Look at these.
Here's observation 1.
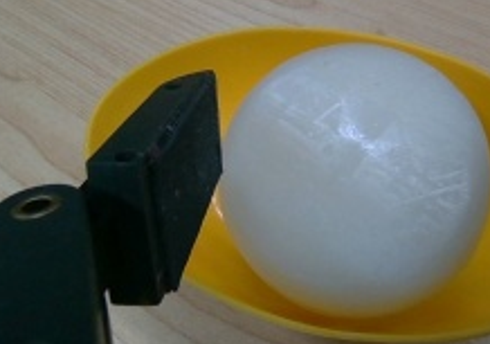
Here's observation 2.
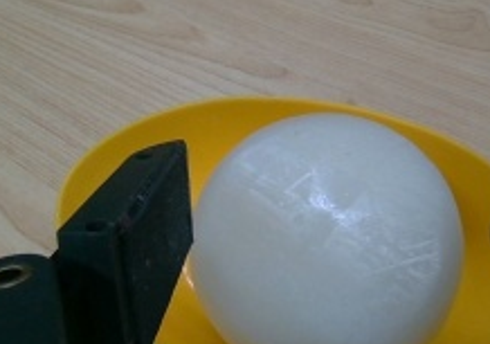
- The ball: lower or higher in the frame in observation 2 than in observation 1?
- Lower
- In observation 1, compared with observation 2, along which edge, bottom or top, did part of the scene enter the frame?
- Bottom
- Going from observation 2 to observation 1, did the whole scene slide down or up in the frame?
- Up
